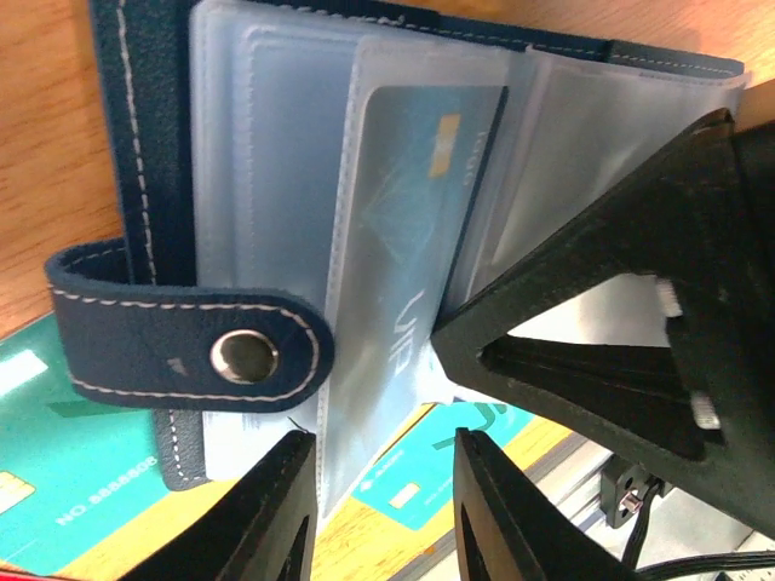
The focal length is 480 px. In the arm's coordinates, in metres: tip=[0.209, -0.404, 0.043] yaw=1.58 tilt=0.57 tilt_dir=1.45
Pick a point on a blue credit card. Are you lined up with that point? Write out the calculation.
Blue credit card: pixel (407, 484)
Going straight down, the gripper lands at: (348, 406)
Offset right in the image ≈ 0.029 m
Offset up in the image ≈ -0.066 m
Image right, in the arm's axes = (cos(yaw), sin(yaw)) = (cos(1.58), sin(1.58)) = (-0.009, 1.000)
Image up, in the arm's axes = (-sin(yaw), cos(yaw)) = (-1.000, -0.009)
Move = offset right × image right + offset up × image up = 0.029 × (-0.009, 1.000) + (-0.066) × (-1.000, -0.009) = (0.066, 0.030) m
New position = tip + move = (0.209, -0.404) + (0.066, 0.030) = (0.275, -0.374) m
Length of the move = √(0.066² + 0.030²) = 0.072 m
Lined up (within 0.02 m)? 0.072 ≥ 0.02, so no
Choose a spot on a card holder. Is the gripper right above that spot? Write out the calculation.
Card holder: pixel (141, 39)
Going straight down, the gripper lands at: (348, 406)
Offset right in the image ≈ -0.024 m
Offset up in the image ≈ 0.074 m
Image right, in the arm's axes = (cos(yaw), sin(yaw)) = (cos(1.58), sin(1.58)) = (-0.009, 1.000)
Image up, in the arm's axes = (-sin(yaw), cos(yaw)) = (-1.000, -0.009)
Move = offset right × image right + offset up × image up = -0.024 × (-0.009, 1.000) + 0.074 × (-1.000, -0.009) = (-0.074, -0.025) m
New position = tip + move = (0.209, -0.404) + (-0.074, -0.025) = (0.135, -0.429) m
Length of the move = √((-0.074)² + (-0.025)²) = 0.078 m
Lined up (within 0.02 m)? 0.078 ≥ 0.02, so no
